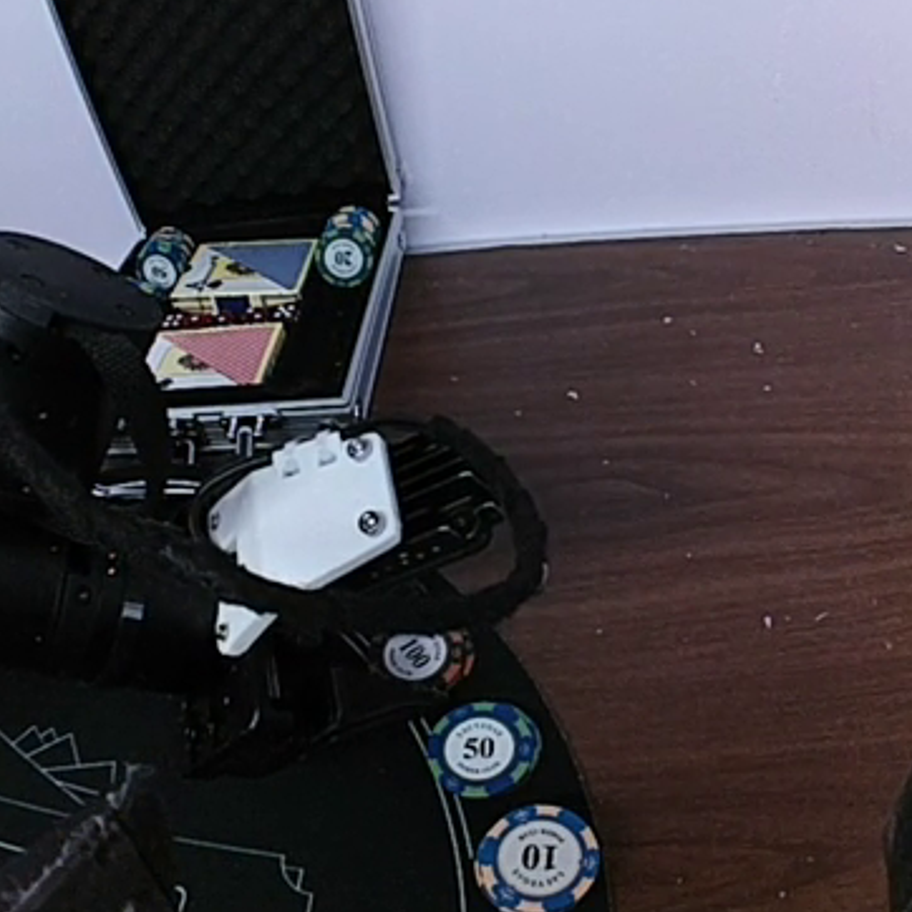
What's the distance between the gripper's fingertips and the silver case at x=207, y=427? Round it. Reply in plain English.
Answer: 39 centimetres, roughly.
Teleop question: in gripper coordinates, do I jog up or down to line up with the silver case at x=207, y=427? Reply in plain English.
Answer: Shift down.
